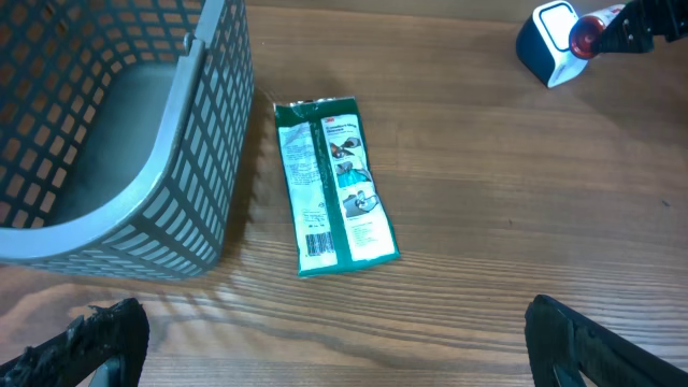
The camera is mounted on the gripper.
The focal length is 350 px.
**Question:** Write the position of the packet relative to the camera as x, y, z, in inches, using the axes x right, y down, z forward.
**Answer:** (-0.1, 1.7, 19.0)

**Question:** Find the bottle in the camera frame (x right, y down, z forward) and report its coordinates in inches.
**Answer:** (14.7, -10.0, 20.8)

